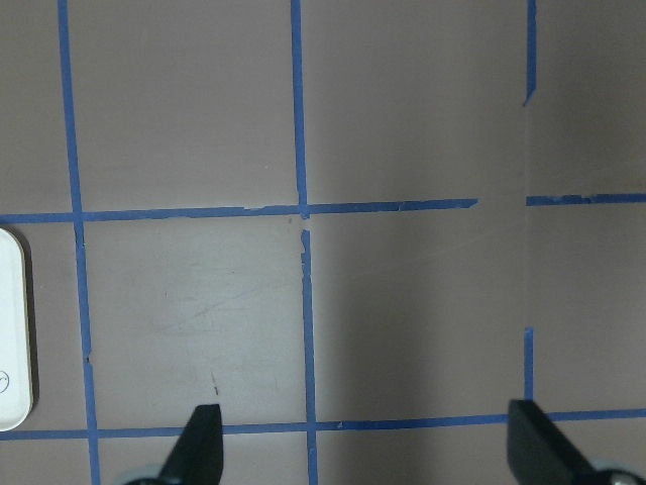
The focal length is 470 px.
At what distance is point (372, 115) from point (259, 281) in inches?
8.37

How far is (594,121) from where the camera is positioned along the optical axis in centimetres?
49.4

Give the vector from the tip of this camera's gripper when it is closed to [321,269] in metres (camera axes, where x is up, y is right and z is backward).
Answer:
(0.031, -0.017, -0.343)

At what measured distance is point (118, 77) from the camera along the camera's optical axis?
48.5 centimetres

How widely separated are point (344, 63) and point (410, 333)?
0.296m

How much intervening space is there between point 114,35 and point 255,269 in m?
0.281

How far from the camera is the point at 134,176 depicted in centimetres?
49.3

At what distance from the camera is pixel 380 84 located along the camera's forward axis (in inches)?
19.22

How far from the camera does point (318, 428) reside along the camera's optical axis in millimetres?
518

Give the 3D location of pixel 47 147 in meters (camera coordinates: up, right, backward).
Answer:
(0.102, -0.291, -0.490)

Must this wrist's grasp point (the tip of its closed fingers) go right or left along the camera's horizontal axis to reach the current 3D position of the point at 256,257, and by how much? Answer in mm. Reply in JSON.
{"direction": "left", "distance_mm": 86}

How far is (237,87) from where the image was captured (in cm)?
48.7

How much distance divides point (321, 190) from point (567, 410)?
1.200 ft

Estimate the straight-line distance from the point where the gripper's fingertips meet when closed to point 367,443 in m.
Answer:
0.396

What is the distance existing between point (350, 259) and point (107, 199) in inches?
10.45

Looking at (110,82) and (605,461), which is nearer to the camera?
(110,82)

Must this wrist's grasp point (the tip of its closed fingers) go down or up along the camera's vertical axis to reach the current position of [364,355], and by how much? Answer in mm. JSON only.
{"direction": "down", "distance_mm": 64}

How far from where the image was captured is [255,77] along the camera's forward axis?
48.6 cm

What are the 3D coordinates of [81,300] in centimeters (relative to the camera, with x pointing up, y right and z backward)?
(-6.0, -26.3, -50.4)

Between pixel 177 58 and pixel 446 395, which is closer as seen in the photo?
pixel 177 58

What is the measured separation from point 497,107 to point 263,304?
1.061 feet

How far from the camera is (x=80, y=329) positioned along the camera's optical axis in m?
0.506

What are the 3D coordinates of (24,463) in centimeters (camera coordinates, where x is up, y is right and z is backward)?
(-24.4, -33.6, -51.8)

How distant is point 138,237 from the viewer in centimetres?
49.9
